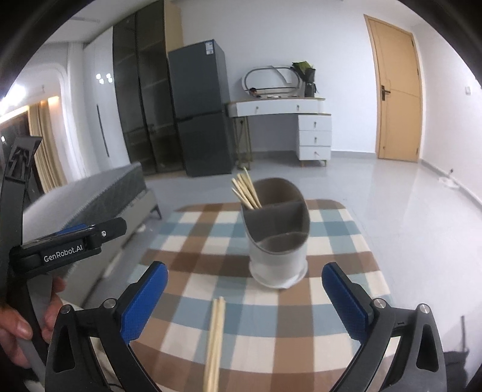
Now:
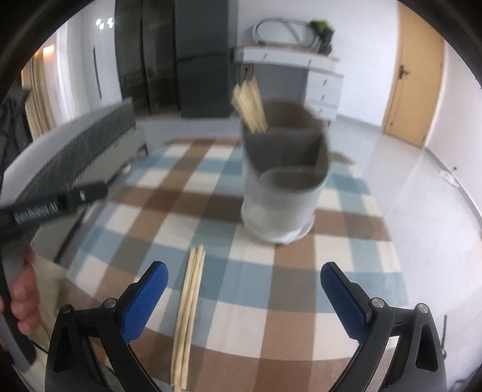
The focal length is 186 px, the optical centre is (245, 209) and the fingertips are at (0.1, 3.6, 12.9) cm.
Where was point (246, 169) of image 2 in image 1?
[248, 238]
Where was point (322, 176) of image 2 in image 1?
[306, 235]
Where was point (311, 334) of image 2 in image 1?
[311, 352]
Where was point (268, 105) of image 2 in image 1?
[259, 186]
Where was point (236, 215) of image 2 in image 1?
[246, 270]
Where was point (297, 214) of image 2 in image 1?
[292, 266]
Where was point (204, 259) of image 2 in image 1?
[225, 306]
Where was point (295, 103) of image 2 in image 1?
[280, 180]
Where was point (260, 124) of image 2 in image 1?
[255, 203]
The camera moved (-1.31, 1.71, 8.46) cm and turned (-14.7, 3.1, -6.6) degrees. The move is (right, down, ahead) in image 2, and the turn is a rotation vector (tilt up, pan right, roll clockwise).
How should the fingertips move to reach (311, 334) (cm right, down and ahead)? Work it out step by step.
In image 1: (311, 352)
Lens distortion: too large to triangulate
Depth by eye: about 17.3 cm
Right of the camera: about 7.7 cm
Down from the camera: about 14.7 cm
From the fingertips = (right, down, depth) - fingertips = (7.7, 14.7, 17.3) - (0.1, 3.6, 12.9) = (7.6, 11.1, 4.4) cm
Between the fingers? no
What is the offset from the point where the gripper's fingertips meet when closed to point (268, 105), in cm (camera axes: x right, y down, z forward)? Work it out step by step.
In image 1: (259, 186)
Lens distortion: too large to triangulate
Depth by eye: about 21.3 cm
Right of the camera: about 3.0 cm
Down from the camera: about -13.4 cm
From the fingertips = (right, down, depth) - fingertips = (3.0, -13.4, 21.3) - (0.1, 3.6, 12.9) = (2.9, -17.0, 8.4) cm
Between the fingers? no
